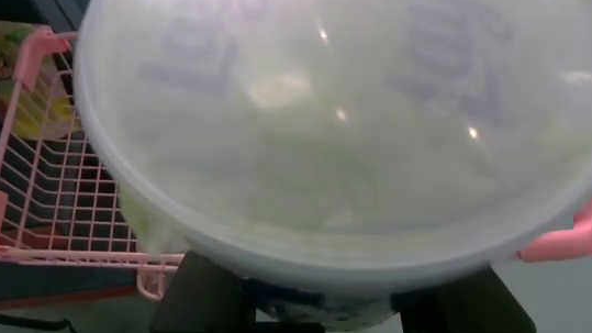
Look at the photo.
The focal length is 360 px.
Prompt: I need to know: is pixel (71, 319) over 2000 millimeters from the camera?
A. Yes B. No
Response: B

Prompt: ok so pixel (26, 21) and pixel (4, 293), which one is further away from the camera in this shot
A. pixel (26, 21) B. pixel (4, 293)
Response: B

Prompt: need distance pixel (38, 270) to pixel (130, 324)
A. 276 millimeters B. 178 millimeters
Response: A

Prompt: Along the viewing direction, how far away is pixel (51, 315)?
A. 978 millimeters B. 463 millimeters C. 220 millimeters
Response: A

